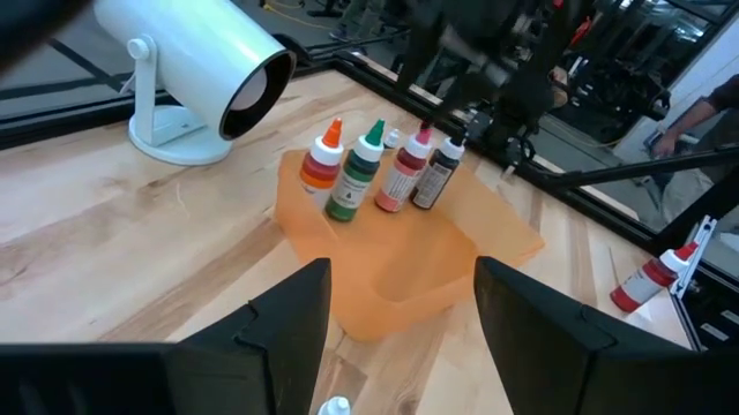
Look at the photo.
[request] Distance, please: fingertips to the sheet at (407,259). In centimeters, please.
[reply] 30.7 centimeters
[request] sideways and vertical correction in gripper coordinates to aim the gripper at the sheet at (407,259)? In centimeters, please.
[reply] right 2.7 centimeters and down 13.6 centimeters
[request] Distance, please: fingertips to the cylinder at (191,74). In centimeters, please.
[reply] 30.1 centimeters
